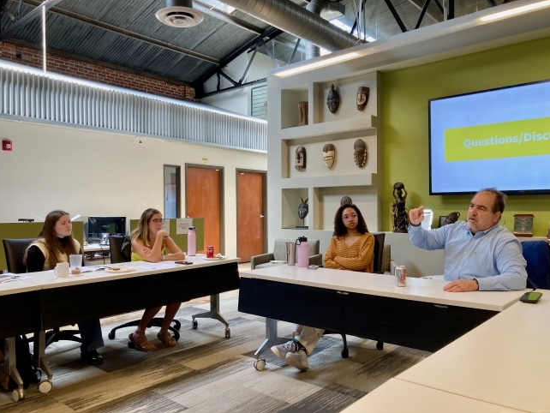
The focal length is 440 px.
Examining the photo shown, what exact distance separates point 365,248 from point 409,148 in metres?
1.94

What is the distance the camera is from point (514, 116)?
417 cm

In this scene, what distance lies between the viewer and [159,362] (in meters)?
3.33

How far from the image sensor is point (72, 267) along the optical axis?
3.05 metres

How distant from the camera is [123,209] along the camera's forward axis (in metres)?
7.00

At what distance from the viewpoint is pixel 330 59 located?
4.64 meters

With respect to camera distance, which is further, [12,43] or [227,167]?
[227,167]

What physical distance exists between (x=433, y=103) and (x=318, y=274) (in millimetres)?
2701

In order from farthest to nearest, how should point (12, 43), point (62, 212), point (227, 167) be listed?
1. point (227, 167)
2. point (12, 43)
3. point (62, 212)

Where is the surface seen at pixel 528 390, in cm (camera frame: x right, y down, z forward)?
(64, 46, 112)

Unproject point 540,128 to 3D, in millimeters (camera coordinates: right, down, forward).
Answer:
(2408, -712, 4033)

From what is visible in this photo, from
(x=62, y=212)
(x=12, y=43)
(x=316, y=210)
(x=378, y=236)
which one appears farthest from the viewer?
(x=12, y=43)

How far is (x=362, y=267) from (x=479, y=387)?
230cm

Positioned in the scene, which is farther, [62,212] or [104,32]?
[104,32]

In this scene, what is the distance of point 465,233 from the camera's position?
2.55m

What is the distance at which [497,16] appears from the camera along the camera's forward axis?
12.7ft

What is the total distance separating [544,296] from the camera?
218cm

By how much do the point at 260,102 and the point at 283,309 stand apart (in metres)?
6.77

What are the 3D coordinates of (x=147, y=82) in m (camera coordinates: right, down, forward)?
(-2.47, -2.40, 8.61)

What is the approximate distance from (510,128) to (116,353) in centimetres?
404

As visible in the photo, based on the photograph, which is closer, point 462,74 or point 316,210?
point 462,74

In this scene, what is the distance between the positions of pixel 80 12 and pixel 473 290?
6.86m

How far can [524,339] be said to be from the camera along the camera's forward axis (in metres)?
1.51
